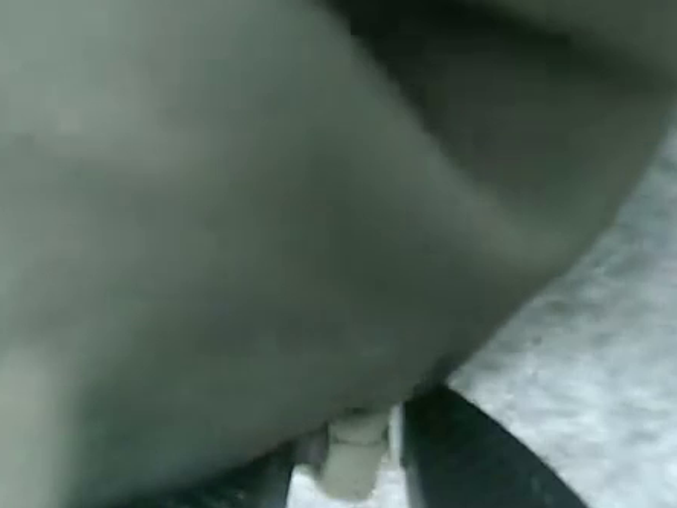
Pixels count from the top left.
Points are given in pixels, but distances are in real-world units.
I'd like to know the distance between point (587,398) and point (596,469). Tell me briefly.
Around 1.5 cm.
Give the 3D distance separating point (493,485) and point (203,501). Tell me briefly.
3.9 cm or so.
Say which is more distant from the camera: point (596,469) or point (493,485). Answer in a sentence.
Point (596,469) is the farther one.
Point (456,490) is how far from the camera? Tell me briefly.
Roughly 9.4 cm.
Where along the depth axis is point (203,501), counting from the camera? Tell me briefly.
9.4 cm, roughly.
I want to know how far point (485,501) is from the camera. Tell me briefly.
Depth: 9.1 cm.
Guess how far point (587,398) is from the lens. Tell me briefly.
Close to 12.5 cm.
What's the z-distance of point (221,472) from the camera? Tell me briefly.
Close to 10.1 cm.
